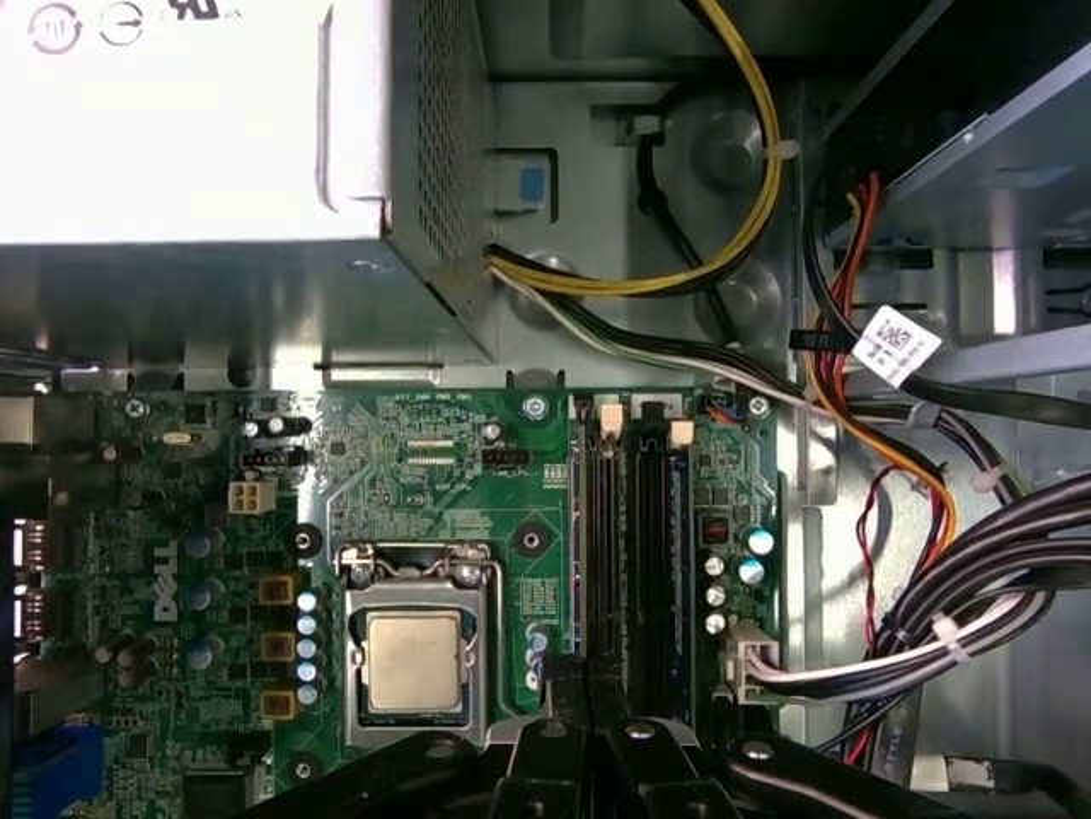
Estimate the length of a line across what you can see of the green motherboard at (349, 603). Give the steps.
Real size ~ 23.5 cm
Edge pixels: (53, 607), (776, 599)
Apparent size = sqrt((776 - 53)**2 + (607 - 599)**2) = 723 px
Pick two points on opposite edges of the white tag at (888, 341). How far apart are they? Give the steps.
Real size ~ 1.3 cm
Edge pixels: (866, 325), (920, 365)
Apparent size = sqrt((920 - 866)**2 + (365 - 325)**2) = 67 px
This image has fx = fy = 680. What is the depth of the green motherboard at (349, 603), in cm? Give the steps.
Depth = focal length * real size / apparent size = 680 * 23.5 / 723 = 22.1 cm
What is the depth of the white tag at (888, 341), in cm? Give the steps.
Depth = focal length * real size / apparent size = 680 * 1.3 / 67 = 13.2 cm
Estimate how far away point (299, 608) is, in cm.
21.3
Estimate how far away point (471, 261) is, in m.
0.17
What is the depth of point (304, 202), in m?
0.08
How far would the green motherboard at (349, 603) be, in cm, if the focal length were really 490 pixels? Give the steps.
Depth = focal length * real size / apparent size = 490 * 23.5 / 723 = 15.9 cm
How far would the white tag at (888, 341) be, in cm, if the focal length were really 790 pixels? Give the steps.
Depth = focal length * real size / apparent size = 790 * 1.3 / 67 = 15.3 cm
